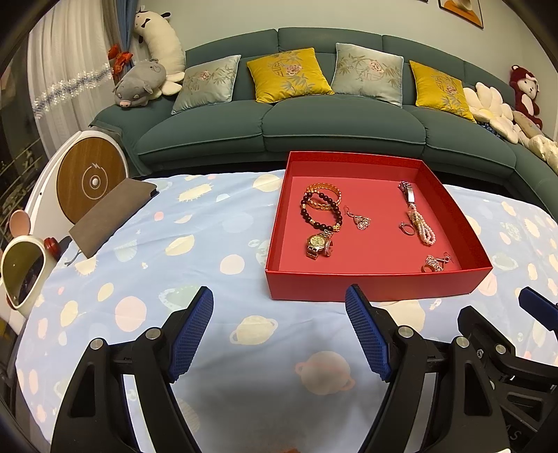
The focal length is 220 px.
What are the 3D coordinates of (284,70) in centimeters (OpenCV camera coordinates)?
(2.4, -88.8, 93.0)

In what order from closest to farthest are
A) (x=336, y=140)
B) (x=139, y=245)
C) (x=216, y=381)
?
(x=216, y=381) < (x=139, y=245) < (x=336, y=140)

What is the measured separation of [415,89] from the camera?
899 mm

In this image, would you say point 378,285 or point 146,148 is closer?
point 378,285

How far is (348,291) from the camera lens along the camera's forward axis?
111 mm

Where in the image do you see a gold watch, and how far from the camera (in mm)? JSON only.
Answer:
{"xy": [316, 244], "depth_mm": 236}

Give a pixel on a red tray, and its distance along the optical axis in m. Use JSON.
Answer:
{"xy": [377, 284], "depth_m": 0.170}

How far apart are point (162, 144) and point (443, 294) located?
1140mm

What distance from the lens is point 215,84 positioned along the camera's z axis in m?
0.980

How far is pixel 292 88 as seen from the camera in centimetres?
94.0

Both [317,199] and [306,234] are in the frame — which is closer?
[306,234]

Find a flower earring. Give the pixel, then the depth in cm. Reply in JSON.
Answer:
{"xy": [435, 262], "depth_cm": 21.0}

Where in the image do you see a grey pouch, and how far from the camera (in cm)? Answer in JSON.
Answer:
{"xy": [112, 213], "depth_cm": 33.2}

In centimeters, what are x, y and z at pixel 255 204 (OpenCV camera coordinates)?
(-3.8, -4.5, 32.2)

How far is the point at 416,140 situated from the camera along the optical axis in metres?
0.708

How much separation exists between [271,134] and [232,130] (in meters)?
0.171

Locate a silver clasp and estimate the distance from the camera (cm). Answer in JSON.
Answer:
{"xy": [409, 194], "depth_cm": 29.4}

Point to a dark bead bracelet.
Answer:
(323, 216)

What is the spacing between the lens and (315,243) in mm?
238

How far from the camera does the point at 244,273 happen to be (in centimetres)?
23.6

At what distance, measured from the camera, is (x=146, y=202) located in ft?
1.213

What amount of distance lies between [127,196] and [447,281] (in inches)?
21.22

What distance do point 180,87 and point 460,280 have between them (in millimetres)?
1591
